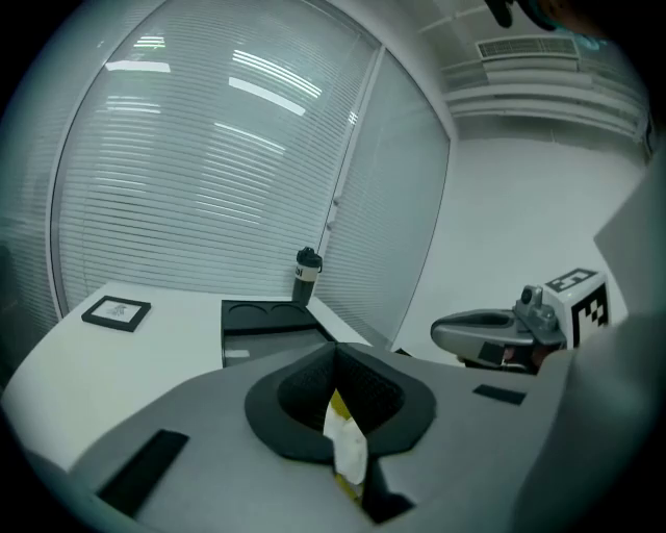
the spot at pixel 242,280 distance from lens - 50.5 cm.
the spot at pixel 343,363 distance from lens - 9.3 cm.
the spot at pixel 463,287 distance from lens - 102.7 cm.
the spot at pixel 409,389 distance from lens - 4.6 cm.
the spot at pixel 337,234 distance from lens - 68.5 cm.
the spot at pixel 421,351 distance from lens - 118.6 cm.
